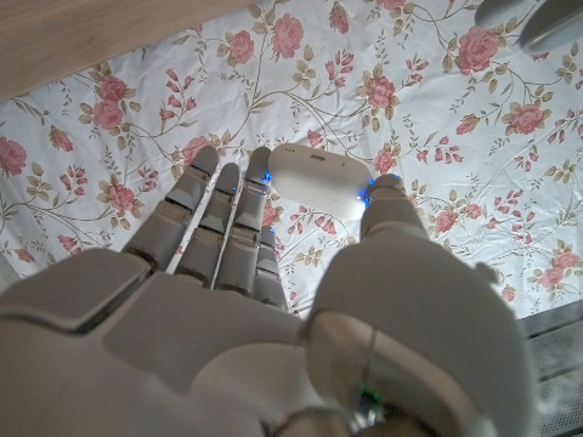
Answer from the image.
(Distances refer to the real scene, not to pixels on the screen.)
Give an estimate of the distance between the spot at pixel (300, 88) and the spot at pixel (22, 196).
0.611 m.

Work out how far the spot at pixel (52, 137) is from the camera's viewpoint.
0.488 m.

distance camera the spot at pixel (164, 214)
0.111 m.

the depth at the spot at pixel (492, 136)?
0.645 m.

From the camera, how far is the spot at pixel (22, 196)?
0.496 m.

